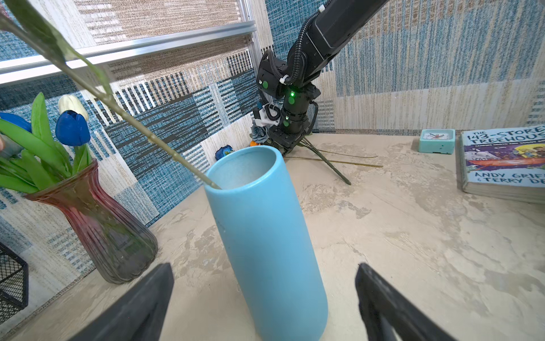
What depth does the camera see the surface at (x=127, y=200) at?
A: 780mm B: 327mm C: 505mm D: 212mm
C
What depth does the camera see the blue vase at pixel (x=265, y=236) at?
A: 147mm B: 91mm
A
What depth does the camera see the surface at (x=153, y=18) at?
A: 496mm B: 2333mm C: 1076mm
A
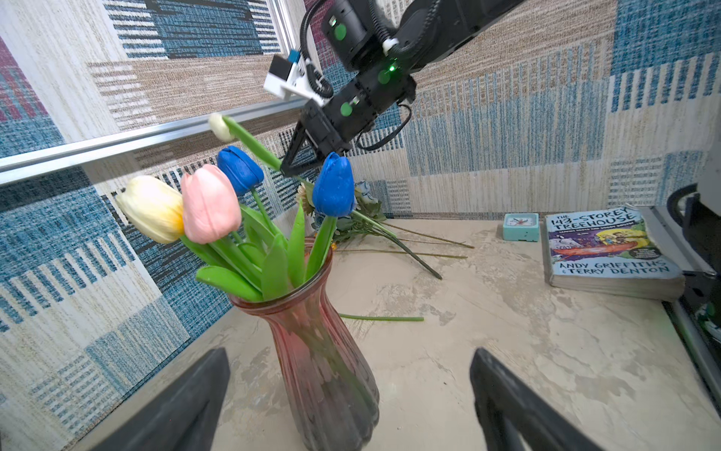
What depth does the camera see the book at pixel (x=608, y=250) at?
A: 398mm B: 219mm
A
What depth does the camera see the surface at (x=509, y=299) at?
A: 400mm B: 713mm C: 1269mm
A
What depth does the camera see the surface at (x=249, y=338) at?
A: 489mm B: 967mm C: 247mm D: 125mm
A
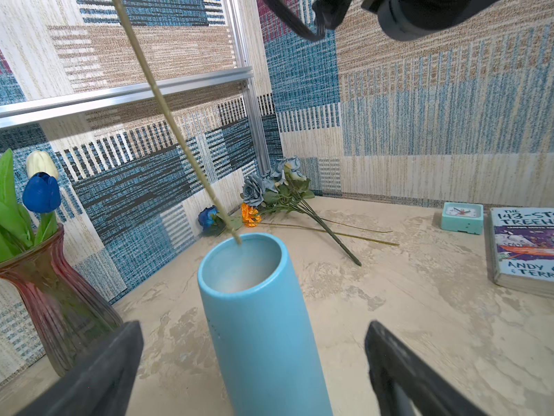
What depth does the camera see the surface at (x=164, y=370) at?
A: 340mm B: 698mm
A
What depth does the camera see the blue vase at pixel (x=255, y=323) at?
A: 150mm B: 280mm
A
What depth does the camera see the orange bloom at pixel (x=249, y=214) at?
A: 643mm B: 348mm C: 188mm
A
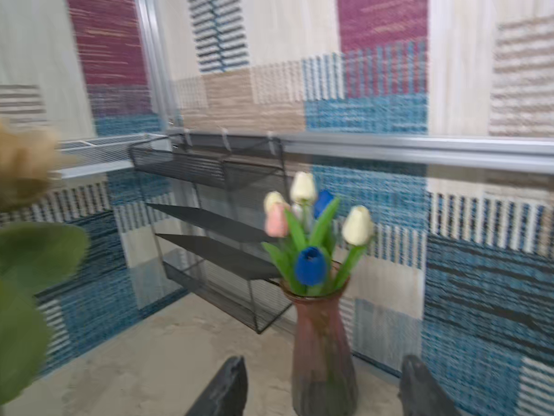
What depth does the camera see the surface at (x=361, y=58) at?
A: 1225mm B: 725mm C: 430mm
C
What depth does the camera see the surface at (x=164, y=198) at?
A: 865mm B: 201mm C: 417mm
A
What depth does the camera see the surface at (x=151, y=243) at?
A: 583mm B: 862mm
B
